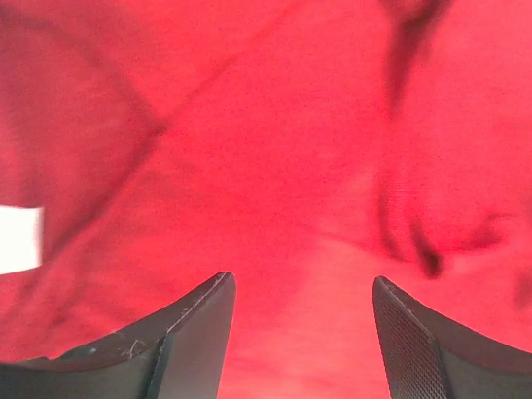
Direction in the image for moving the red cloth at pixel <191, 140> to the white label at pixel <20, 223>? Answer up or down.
down
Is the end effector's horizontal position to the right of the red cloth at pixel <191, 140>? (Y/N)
Y
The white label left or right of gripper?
left
